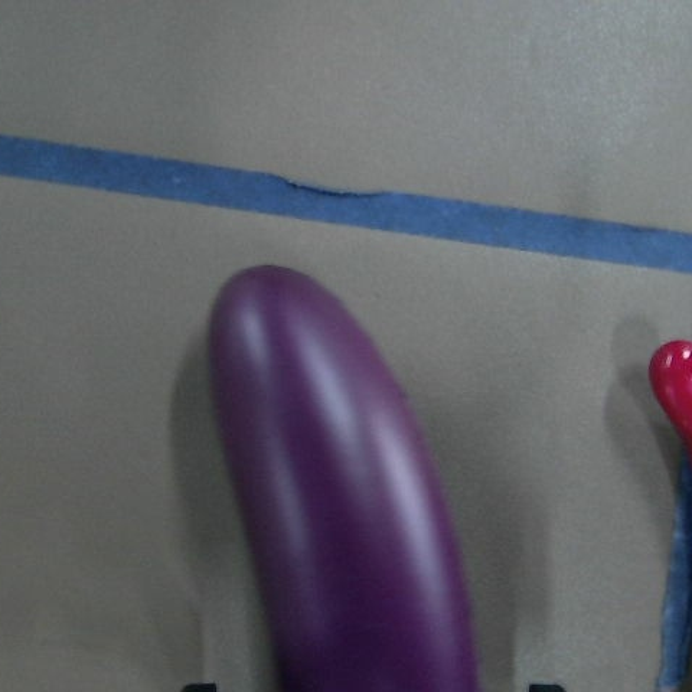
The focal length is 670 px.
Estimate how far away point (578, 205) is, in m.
0.16
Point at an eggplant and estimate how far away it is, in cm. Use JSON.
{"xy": [358, 562], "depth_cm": 13.6}
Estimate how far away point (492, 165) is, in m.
0.16
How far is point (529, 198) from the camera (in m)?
0.16
